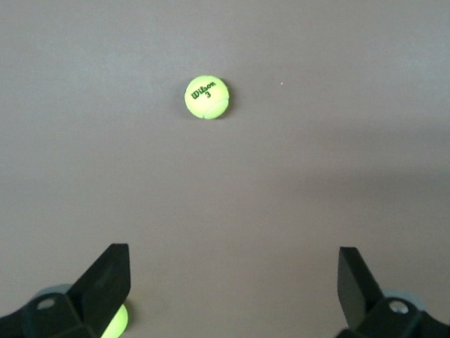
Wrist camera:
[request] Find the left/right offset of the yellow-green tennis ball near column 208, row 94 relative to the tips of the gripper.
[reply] 6.3 centimeters left, approximately.
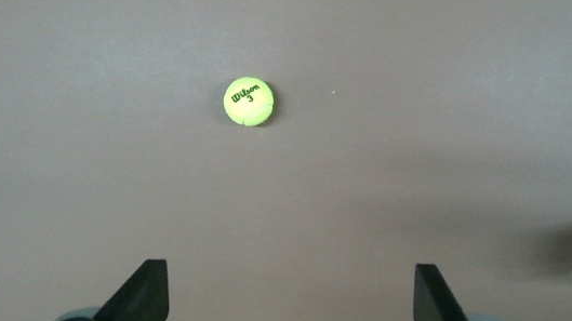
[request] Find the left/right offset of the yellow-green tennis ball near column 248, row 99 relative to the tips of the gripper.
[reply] 8.4 centimeters left, approximately.
